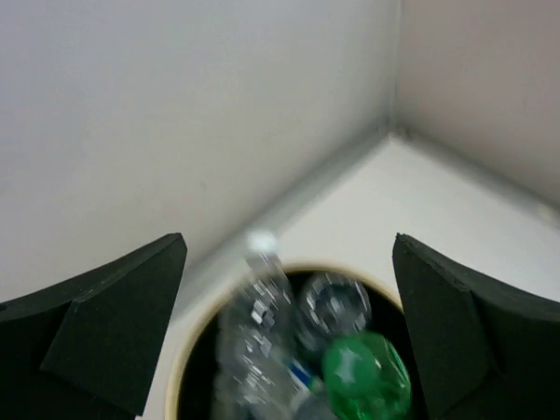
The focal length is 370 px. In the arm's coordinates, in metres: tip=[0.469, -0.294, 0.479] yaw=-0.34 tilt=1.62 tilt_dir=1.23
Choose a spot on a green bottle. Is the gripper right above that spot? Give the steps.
Green bottle: pixel (366, 372)
Where the gripper would land: (317, 388)
Gap right in the picture: about 0.039 m
Gap up in the picture: about 0.001 m
Picture right, in the arm's axes = (cos(yaw), sin(yaw)) = (cos(-0.34), sin(-0.34)) = (0.943, -0.333)
Picture up, in the arm's axes = (-sin(yaw), cos(yaw)) = (0.333, 0.943)
Move = gap right * picture right + gap up * picture up = 0.039 * (0.943, -0.333) + 0.001 * (0.333, 0.943) = (0.037, -0.012) m
Target = tip + move = (0.469, -0.294) + (0.037, -0.012) = (0.506, -0.306) m
Distance to move = sqrt(0.037^2 + (-0.012)^2) = 0.039 m
Lined up (within 0.02 m)? 0.039 >= 0.02, so no
